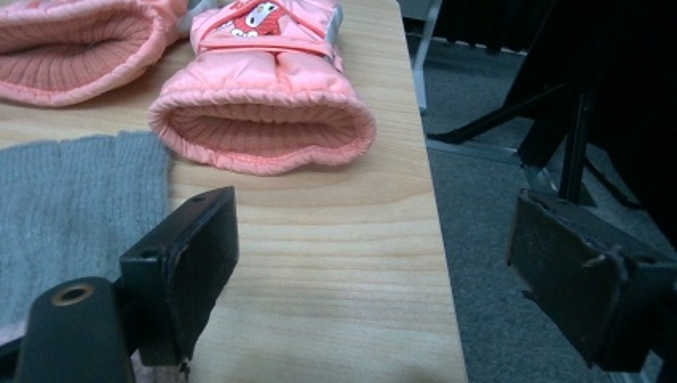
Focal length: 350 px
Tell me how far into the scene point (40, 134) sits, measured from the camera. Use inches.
6.9 inches
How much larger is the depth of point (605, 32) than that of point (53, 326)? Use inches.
33.7 inches
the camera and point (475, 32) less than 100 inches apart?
yes
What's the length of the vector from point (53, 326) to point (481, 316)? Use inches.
35.3 inches
